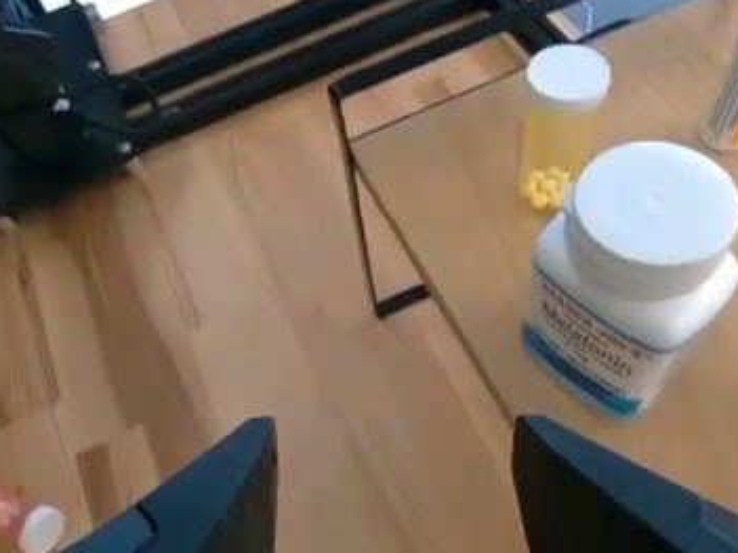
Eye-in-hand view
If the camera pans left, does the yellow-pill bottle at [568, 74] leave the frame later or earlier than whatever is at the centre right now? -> earlier
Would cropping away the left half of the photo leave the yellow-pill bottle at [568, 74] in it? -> yes
